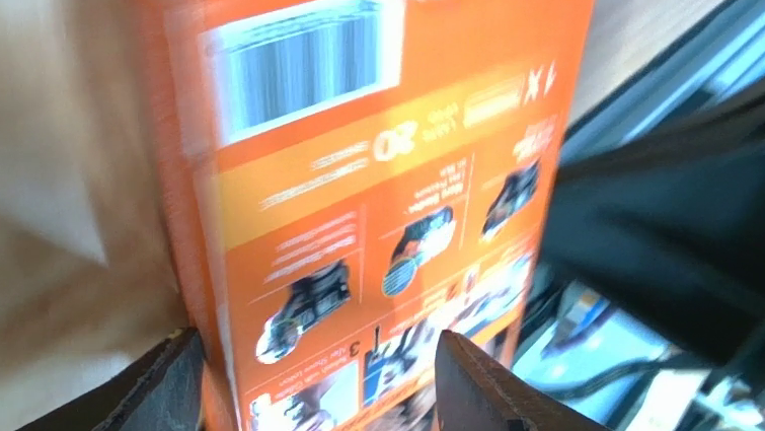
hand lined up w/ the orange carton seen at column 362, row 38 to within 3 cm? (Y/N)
N
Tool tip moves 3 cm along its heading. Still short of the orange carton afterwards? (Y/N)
N
